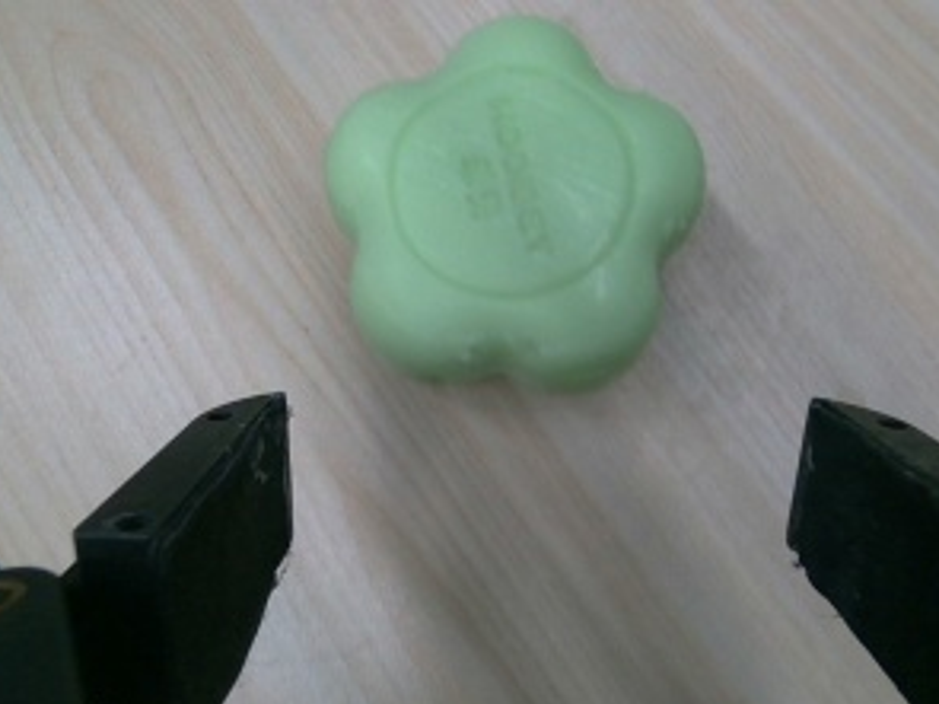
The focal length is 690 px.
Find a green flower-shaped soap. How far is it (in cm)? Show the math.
Position in the image: (517, 173)
Endpoints: (335, 203), (698, 203)
Span in pixels = 698 - 335 = 363 px
Actual span ~ 6.0 cm
Distance = focal length * actual span / span in pixels = 690 * 6.0 / 363 = 11.4 cm
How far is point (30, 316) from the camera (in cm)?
14.8
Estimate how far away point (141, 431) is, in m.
0.144
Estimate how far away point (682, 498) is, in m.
0.138
